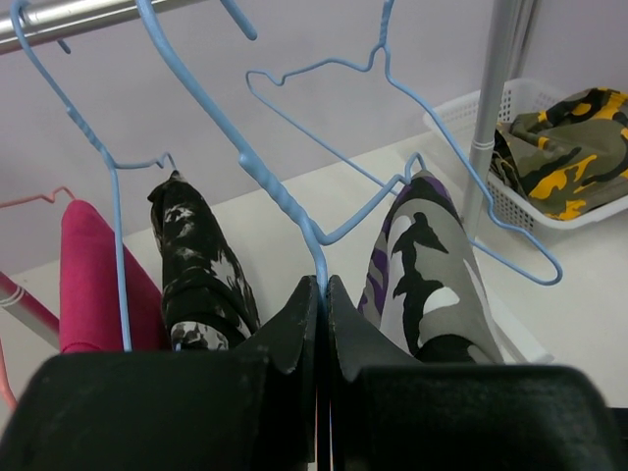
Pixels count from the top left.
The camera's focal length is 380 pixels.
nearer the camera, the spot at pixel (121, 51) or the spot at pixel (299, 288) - The spot at pixel (299, 288)
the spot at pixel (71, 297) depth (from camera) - 34.0 centimetres
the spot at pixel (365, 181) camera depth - 77.9 centimetres
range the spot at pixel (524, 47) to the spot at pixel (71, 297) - 87.8 centimetres
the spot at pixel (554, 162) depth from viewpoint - 52.3 centimetres
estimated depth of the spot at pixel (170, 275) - 34.0 centimetres
